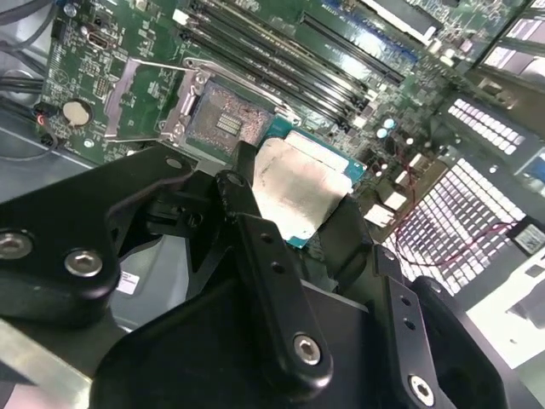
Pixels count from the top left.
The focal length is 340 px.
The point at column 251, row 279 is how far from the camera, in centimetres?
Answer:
7.6
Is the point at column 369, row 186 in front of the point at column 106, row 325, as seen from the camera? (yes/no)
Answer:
No.
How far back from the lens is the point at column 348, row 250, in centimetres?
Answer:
13.5
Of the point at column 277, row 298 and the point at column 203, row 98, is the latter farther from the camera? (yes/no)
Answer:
Yes.
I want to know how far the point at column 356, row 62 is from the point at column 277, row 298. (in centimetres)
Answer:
23.1
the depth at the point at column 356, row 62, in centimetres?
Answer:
25.4
